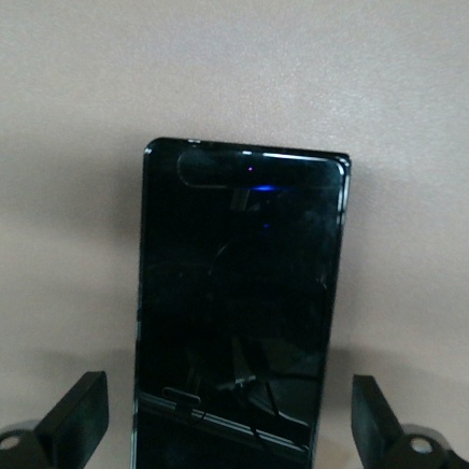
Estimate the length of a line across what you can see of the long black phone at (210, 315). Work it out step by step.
Physical size ≈ 6.7 cm
Edge pixels: (137, 312), (330, 322)
Apparent size = √((330 − 137)² + (322 − 312)²) = 193 px
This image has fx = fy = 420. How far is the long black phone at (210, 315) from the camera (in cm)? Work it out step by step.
Distance = focal length × physical size ÷ apparent size = 420 × 6.7 ÷ 193 = 14.6 cm
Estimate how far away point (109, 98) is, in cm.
14.9
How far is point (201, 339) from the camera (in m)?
0.14
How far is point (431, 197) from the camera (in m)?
0.15
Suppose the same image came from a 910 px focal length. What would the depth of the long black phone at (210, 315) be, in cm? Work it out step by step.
Distance = focal length × physical size ÷ apparent size = 910 × 6.7 ÷ 193 = 31.6 cm
